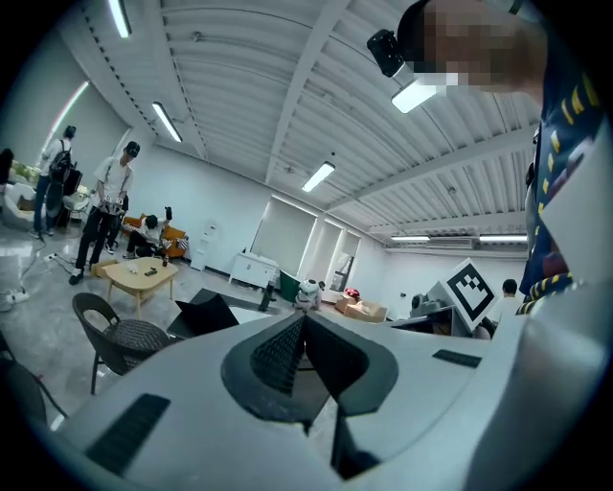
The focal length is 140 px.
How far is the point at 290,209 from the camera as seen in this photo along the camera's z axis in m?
4.310

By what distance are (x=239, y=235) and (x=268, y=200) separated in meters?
1.271

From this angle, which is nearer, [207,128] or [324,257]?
[207,128]

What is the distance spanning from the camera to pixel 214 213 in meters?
3.466

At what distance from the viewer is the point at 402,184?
1972 mm

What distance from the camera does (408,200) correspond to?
256.2cm

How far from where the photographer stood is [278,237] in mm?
4194

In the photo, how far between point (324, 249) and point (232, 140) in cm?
390.8

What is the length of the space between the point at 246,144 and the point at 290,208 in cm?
217.6

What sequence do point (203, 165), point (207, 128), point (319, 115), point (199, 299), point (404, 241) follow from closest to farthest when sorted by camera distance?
point (199, 299)
point (319, 115)
point (207, 128)
point (203, 165)
point (404, 241)

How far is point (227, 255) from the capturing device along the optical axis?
361.2cm

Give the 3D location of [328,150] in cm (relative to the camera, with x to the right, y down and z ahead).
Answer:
(39.9, -151.7, 213.9)

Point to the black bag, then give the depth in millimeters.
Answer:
(206,312), 497 millimeters

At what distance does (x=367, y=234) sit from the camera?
16.969ft

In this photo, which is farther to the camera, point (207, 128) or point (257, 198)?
point (257, 198)

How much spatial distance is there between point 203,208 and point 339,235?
4244mm

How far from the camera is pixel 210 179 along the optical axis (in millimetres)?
3390

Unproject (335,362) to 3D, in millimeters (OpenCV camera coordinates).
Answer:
(20, 77, 75)
